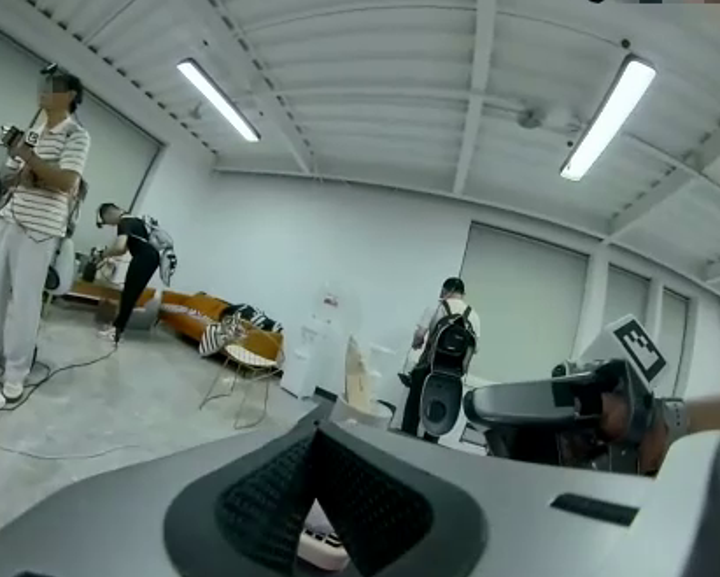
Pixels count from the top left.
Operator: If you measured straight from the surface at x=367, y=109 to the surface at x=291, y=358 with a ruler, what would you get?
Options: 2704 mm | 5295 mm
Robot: 2704 mm
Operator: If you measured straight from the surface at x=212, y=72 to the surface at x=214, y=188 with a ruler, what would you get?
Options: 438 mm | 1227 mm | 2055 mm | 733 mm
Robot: 2055 mm
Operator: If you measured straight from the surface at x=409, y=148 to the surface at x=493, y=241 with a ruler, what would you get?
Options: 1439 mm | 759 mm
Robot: 1439 mm
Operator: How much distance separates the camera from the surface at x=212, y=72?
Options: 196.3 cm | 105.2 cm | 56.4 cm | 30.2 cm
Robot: 196.3 cm
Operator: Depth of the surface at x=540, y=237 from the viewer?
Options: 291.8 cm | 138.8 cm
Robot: 291.8 cm
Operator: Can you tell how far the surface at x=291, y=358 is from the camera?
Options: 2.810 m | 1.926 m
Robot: 2.810 m
